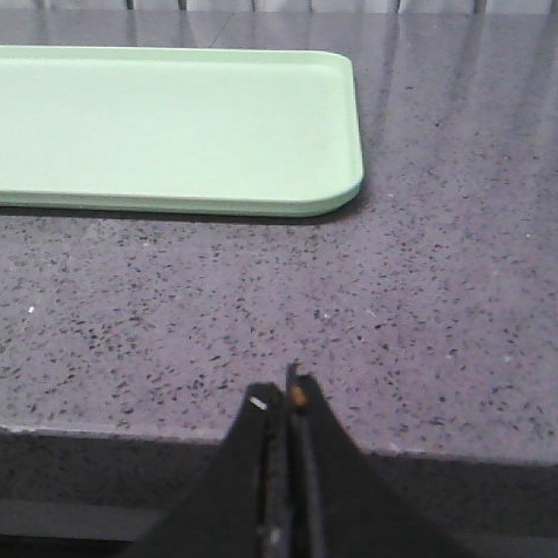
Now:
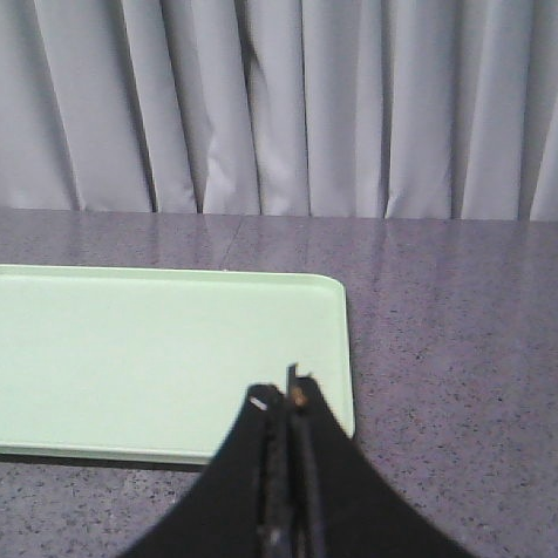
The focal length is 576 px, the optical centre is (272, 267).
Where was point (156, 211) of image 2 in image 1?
[132, 8]
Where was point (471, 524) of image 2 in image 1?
[503, 262]
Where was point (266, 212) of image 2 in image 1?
[260, 9]
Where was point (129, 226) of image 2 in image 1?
[101, 21]
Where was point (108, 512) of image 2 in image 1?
[68, 255]
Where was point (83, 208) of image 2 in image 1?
[48, 6]
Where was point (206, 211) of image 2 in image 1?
[190, 8]
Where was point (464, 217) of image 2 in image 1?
[489, 11]
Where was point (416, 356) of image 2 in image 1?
[435, 124]
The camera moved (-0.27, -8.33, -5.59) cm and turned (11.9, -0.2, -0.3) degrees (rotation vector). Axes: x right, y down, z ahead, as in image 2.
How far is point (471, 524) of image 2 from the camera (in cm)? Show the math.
Same point in image 1: (503, 262)
Lens distortion: small
Without the rotation = (503, 262) rotated by (-11.9, 0.2, 0.3) degrees = (510, 385)
Shift in y = 385 - 524 = -139 px
Pixels from centre = 385 - 267 = 118 px
Depth = (focal length × move down - pixels from centre × move ahead) / shift = (576 × (-8.33) - 118 × (-5.59)) / (-139) = (-4798.08 - (-659.62)) / (-139) = -4138.46 / (-139) = 29.8 cm
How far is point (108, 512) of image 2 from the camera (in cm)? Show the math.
Same point in image 1: (68, 255)
Lens distortion: small
Without the rotation = (68, 255) rotated by (-11.9, 0.2, 0.3) degrees = (67, 375)
Shift in y = 375 - 512 = -137 px
Pixels from centre = 375 - 267 = 108 px
Depth = (focal length × move down - pixels from centre × move ahead) / shift = (576 × (-8.33) - 108 × (-5.59)) / (-137) = (-4798.08 - (-603.72)) / (-137) = -4194.36 / (-137) = 30.6 cm
